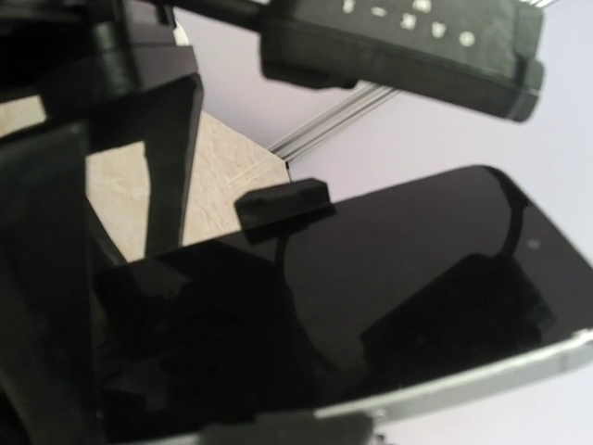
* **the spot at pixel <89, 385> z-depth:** 6.9 cm.
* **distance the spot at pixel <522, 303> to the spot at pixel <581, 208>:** 63.4 cm.
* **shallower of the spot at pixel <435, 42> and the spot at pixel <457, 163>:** The spot at pixel <435, 42>.
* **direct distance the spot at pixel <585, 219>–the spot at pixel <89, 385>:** 68.8 cm.
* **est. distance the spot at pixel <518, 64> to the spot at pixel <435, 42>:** 1.6 cm.
